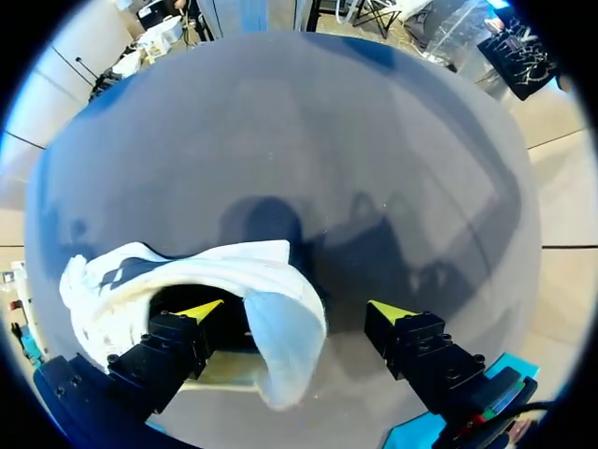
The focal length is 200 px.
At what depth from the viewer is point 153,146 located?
16.7cm

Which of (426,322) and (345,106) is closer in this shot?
(426,322)

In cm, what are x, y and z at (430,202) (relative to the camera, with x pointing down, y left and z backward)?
(-3.0, -14.9, -18.4)

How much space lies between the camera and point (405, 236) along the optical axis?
18.0cm

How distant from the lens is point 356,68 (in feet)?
0.611

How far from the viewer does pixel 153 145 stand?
0.547 feet

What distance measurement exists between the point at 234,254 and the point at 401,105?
0.846ft

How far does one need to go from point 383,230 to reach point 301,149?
0.363ft

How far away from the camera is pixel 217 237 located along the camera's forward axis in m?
0.168

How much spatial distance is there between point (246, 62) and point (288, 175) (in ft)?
0.564

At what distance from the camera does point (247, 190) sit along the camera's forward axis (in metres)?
0.172

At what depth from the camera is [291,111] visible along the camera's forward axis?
0.177 meters

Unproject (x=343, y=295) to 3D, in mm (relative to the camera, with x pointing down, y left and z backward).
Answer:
(61, -43, -173)

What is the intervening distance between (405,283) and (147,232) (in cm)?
27.4

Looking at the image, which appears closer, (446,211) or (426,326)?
(426,326)

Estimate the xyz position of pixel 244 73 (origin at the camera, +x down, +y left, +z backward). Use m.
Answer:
(-0.186, 0.063, -0.177)

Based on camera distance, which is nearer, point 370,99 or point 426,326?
point 426,326

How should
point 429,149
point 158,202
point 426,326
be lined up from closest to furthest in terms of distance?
point 426,326 → point 158,202 → point 429,149

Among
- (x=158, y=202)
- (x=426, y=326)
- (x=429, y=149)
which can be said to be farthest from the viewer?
(x=429, y=149)

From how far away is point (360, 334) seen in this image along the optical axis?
0.567 ft

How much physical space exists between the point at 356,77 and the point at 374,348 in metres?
0.319

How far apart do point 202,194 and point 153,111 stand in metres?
0.149

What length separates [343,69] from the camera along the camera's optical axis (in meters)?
0.185
